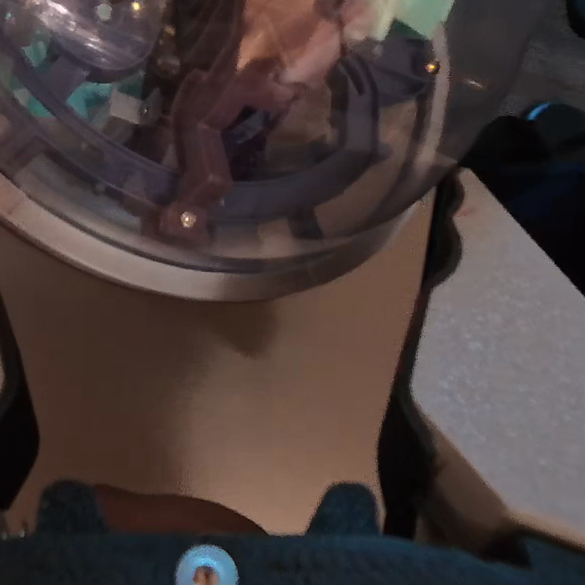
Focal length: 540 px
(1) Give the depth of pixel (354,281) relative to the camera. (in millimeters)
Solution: 217 mm
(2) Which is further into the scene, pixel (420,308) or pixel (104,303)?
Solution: Pixel (104,303)
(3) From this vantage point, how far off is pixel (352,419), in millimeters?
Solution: 205 mm
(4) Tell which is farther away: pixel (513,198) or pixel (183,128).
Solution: Pixel (513,198)
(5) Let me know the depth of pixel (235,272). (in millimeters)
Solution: 101 mm
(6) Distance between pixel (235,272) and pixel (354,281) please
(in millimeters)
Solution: 120 mm
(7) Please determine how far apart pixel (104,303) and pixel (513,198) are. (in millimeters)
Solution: 341 mm
